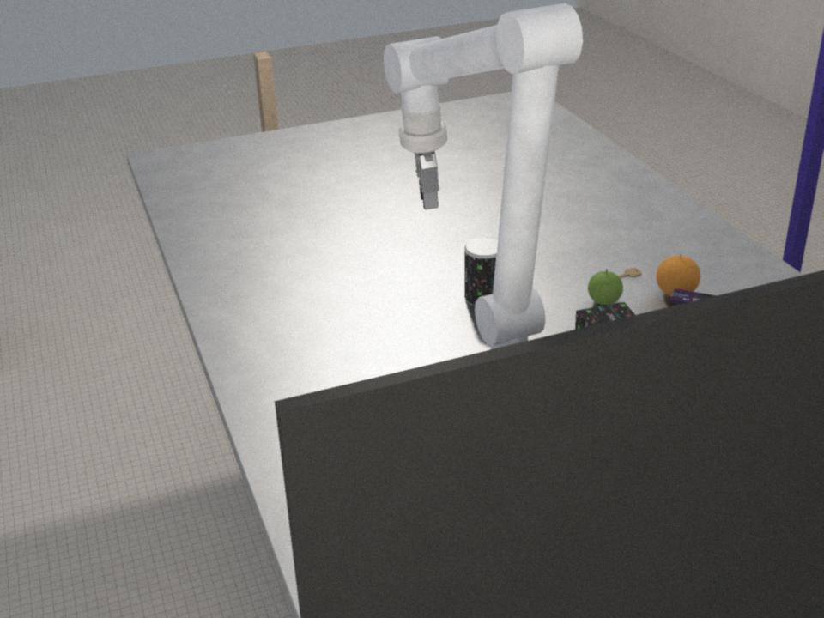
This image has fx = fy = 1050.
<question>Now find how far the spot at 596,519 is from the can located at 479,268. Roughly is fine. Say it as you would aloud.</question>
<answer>seventy centimetres</answer>
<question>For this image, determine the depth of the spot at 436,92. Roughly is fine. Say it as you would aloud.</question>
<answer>one hundred sixty-nine centimetres</answer>
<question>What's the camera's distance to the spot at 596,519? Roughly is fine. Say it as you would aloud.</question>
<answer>one hundred twenty-nine centimetres</answer>
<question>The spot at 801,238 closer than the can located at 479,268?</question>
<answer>no</answer>
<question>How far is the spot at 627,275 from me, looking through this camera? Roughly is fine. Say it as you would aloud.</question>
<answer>two hundred three centimetres</answer>
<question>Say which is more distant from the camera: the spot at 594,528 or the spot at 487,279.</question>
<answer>the spot at 487,279</answer>
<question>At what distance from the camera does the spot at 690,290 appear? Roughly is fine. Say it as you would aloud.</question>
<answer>one hundred ninety-three centimetres</answer>
